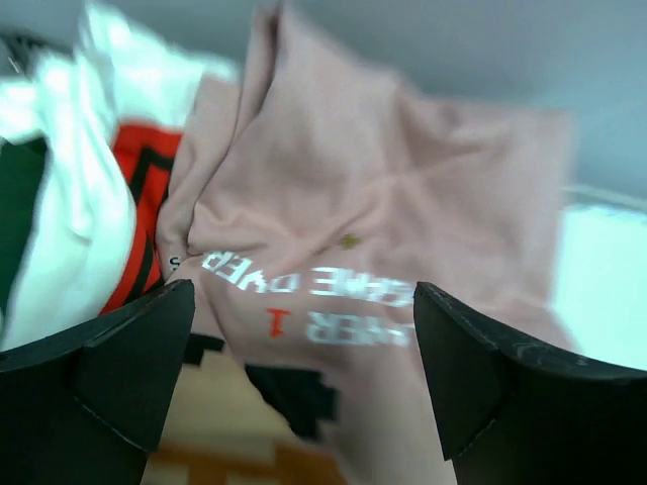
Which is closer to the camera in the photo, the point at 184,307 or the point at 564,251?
the point at 184,307

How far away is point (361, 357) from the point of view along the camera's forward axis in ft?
0.550

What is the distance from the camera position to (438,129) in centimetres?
20.1

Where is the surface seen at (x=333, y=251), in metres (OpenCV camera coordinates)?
(0.008, 0.002, 0.178)

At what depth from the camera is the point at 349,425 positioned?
164 mm

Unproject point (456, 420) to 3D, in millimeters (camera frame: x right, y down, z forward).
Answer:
(37, 46, 103)

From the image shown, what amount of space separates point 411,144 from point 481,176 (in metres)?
0.040

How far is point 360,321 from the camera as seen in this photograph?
0.558 feet

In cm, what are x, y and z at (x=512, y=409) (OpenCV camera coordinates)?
(3.7, 3.1, 7.4)

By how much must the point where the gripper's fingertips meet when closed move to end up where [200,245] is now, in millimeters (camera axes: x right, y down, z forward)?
(-43, -17, 16)

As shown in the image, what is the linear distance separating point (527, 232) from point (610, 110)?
119mm

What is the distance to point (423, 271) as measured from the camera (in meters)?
0.186

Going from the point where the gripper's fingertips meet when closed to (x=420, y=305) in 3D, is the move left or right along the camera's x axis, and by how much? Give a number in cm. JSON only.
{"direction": "right", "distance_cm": 4.2}

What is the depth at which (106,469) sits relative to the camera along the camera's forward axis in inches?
3.60

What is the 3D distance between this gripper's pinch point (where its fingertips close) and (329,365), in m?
0.040

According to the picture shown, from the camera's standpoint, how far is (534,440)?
0.067 meters

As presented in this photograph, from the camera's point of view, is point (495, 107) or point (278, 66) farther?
point (495, 107)

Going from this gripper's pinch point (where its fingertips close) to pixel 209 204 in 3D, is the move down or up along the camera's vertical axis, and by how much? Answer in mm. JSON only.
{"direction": "up", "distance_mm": 34}

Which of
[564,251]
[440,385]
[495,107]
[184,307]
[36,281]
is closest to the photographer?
[440,385]

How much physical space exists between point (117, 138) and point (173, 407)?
11.1 cm

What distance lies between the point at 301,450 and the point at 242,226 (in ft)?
0.306

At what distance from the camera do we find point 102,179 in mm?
160

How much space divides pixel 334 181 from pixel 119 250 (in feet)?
0.302

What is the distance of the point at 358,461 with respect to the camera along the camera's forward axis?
0.160 meters

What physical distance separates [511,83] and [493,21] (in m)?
0.055

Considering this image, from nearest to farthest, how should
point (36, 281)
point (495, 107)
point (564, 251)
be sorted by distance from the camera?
point (36, 281) → point (495, 107) → point (564, 251)

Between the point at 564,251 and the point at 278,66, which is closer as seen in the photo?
the point at 278,66
